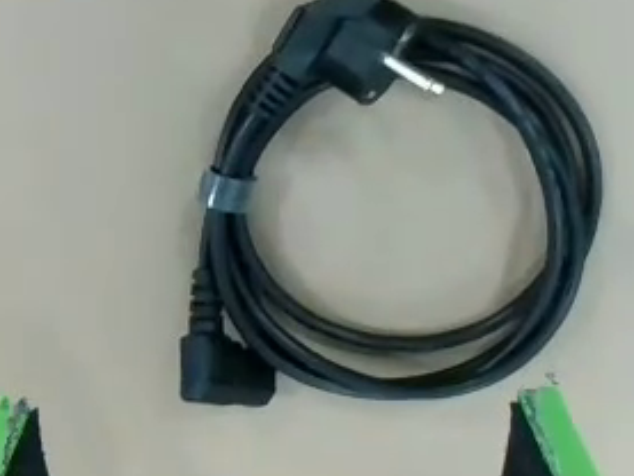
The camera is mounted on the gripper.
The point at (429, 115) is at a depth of 0.309 metres.
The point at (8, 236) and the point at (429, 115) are 0.182 metres apart.
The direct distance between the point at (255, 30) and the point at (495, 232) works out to 0.120 metres.
